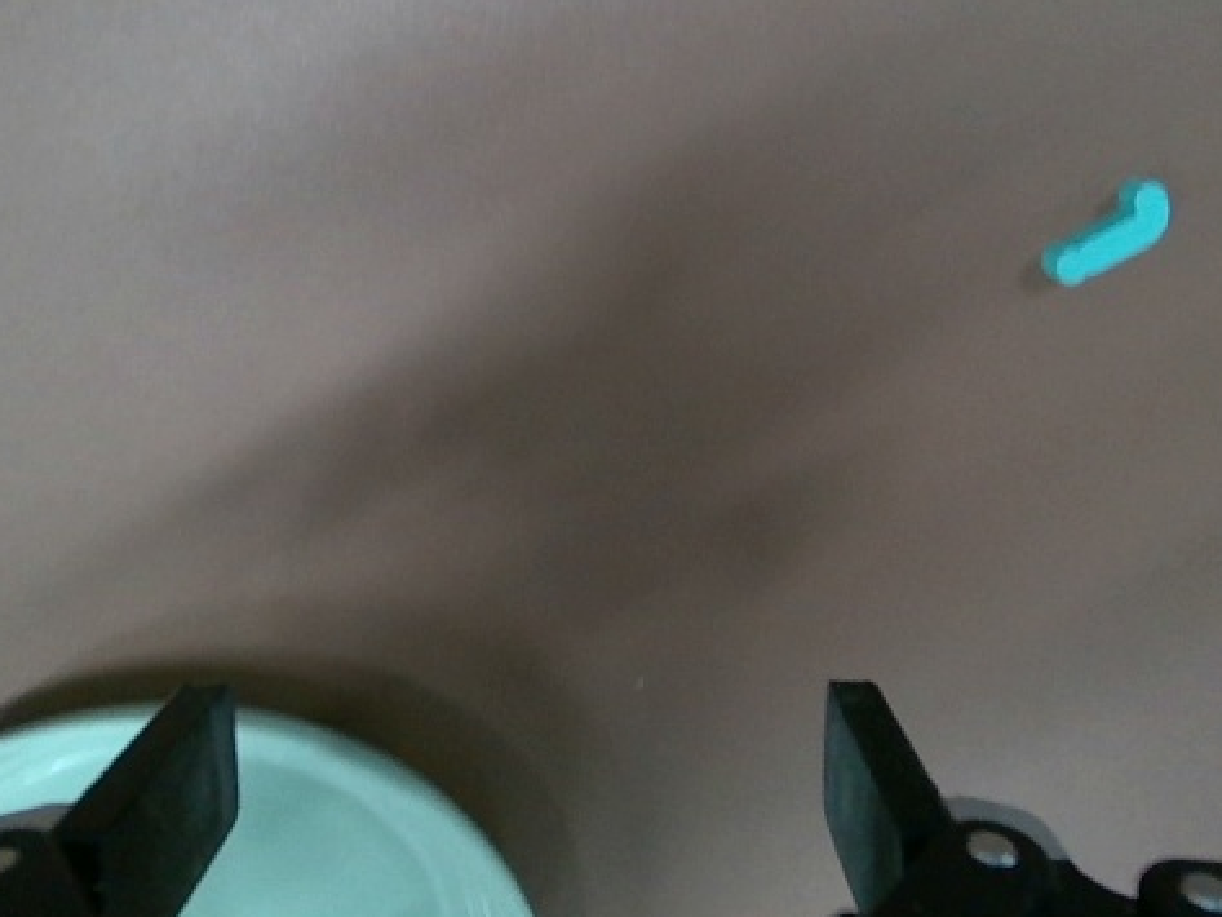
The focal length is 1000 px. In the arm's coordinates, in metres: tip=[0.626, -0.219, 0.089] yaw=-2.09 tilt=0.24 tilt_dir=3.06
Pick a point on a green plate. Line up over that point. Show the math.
Green plate: at (357, 845)
Spot straight below the gripper: (516, 461)
Offset right in the picture: about -0.047 m
Offset up in the picture: about -0.104 m
Picture right, in the arm's axes = (cos(yaw), sin(yaw)) = (cos(-2.09), sin(-2.09)) = (-0.496, -0.868)
Picture up, in the arm's axes = (-sin(yaw), cos(yaw)) = (0.868, -0.496)
Move = offset right * picture right + offset up * picture up = -0.047 * (-0.496, -0.868) + (-0.104) * (0.868, -0.496) = (-0.067, 0.092) m
Target = tip + move = (0.626, -0.219) + (-0.067, 0.092) = (0.559, -0.127) m
Distance to move = sqrt((-0.067)^2 + 0.092^2) = 0.114 m
Lined up to begin with (within 0.02 m)? 0.114 >= 0.02, so no
